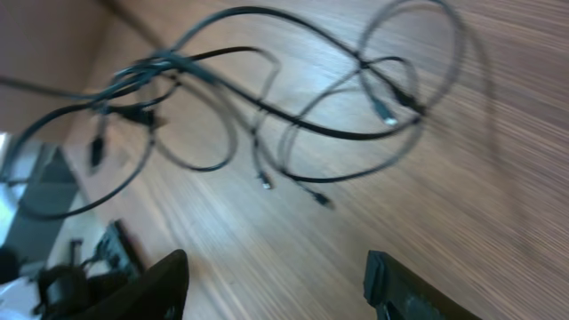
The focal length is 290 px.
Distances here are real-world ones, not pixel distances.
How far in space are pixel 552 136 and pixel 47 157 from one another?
2.619 metres

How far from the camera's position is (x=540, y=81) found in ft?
0.804

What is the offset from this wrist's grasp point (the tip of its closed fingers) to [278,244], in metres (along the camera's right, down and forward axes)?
(-0.004, 0.077, 0.281)

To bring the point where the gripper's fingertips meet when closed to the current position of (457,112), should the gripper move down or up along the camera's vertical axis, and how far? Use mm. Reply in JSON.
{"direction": "up", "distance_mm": 80}

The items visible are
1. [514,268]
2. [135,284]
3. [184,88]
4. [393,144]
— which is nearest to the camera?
[135,284]

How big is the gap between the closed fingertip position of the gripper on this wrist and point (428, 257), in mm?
241

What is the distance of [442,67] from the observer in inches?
11.37

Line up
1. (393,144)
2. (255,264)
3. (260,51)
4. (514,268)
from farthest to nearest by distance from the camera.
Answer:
(260,51) > (255,264) > (393,144) > (514,268)

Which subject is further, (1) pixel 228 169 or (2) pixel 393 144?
(1) pixel 228 169

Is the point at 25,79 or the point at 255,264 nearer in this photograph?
the point at 255,264

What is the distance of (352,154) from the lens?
333mm

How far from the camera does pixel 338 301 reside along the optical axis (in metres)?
0.324

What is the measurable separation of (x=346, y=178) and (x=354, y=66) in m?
0.134

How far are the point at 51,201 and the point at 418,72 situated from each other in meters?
2.783

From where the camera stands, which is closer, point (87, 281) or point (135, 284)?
point (135, 284)

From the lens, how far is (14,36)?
25.17 inches

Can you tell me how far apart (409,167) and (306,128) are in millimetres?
133

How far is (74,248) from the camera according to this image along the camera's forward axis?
236.1 centimetres

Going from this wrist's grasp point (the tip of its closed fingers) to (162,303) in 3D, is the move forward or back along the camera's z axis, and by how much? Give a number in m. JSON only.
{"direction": "back", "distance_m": 0.020}

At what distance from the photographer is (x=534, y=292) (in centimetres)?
23.4

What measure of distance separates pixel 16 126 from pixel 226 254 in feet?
2.319

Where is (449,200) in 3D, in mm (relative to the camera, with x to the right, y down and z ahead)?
(160, 39, 274)

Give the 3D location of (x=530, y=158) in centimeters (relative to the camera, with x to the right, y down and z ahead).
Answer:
(21.2, -0.1, 24.4)

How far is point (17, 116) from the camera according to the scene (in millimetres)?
720

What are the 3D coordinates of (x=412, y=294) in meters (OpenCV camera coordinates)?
(0.031, 0.032, 0.067)

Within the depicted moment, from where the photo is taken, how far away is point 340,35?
35.7 centimetres

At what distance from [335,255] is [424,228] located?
102 mm
